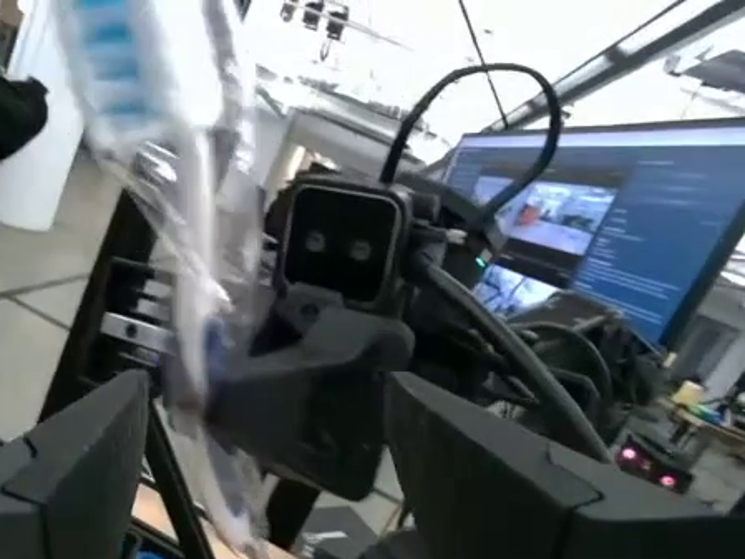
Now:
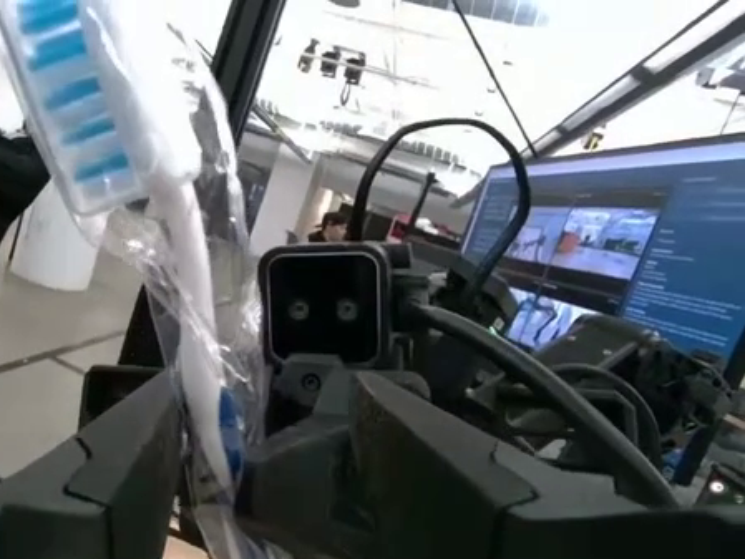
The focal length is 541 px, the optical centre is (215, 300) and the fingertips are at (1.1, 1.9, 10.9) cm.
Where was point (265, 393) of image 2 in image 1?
[259, 318]
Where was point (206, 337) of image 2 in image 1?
[202, 273]
